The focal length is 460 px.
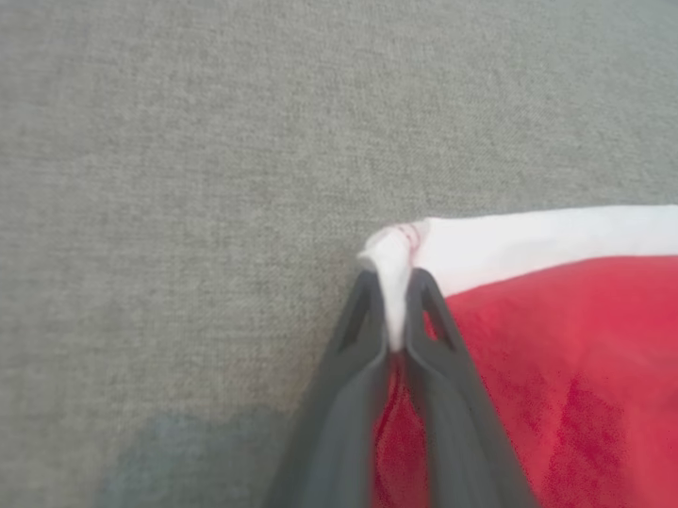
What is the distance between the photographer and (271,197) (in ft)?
0.378

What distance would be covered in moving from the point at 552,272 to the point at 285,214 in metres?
0.068

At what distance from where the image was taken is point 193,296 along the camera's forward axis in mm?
102

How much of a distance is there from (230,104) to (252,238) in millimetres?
40

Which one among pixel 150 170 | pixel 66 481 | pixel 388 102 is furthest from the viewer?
pixel 388 102

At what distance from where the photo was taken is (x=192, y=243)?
0.106 meters

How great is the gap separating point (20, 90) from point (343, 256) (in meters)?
0.084

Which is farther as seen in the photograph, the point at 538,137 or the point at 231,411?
the point at 538,137

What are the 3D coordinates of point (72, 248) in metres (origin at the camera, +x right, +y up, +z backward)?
(-0.053, 0.001, -0.101)

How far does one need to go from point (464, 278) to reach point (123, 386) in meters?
0.075

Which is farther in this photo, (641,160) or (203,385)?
(641,160)

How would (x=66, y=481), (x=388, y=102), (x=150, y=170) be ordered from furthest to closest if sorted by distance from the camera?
(x=388, y=102), (x=150, y=170), (x=66, y=481)

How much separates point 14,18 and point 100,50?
22 millimetres

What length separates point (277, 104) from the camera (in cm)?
12.7

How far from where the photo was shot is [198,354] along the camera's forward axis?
0.098m

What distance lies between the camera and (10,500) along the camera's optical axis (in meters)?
0.083

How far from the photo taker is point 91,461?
8.8 centimetres

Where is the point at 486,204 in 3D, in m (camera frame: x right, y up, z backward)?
(0.042, 0.014, -0.128)

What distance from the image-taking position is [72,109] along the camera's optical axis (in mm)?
113

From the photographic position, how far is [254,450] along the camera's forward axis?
0.093m

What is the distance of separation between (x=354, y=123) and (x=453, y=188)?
3.4 cm

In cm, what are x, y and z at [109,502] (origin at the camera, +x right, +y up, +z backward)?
(-3.8, -4.2, -8.6)

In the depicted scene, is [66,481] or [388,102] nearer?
[66,481]
